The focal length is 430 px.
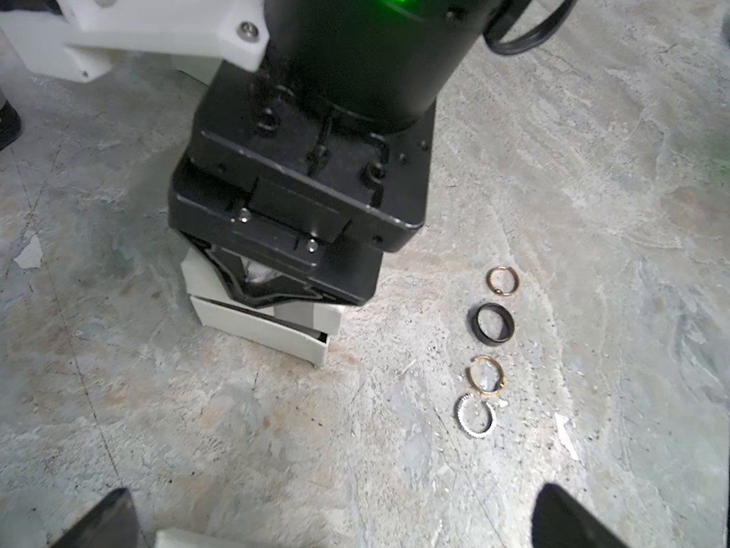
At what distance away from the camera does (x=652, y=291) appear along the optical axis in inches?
11.51

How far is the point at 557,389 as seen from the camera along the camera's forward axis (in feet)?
0.838

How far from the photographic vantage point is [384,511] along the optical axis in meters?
0.216

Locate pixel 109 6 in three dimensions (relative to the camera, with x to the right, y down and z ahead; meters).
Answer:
(-0.069, -0.067, 0.108)

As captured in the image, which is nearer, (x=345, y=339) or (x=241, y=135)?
(x=241, y=135)

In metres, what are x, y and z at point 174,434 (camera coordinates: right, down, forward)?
(-0.096, 0.075, 0.215)

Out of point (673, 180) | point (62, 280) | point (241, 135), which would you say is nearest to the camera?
point (241, 135)

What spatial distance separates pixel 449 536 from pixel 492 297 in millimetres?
124

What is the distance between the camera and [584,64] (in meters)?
0.381

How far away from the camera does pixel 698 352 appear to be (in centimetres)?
27.9

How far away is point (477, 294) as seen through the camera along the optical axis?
0.897ft

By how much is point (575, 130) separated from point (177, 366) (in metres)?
0.326

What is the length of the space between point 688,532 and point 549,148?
0.233m

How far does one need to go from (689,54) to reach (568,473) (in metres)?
0.381

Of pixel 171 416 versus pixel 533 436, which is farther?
pixel 533 436

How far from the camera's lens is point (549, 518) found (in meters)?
0.093

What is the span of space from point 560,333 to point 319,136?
0.213m

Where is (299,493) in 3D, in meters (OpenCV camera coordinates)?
(-0.032, 0.099, 0.213)

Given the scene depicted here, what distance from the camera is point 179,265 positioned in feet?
0.830

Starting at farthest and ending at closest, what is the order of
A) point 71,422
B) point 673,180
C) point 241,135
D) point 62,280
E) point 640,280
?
point 673,180 → point 640,280 → point 62,280 → point 71,422 → point 241,135

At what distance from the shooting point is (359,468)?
0.222 meters

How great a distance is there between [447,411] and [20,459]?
213mm
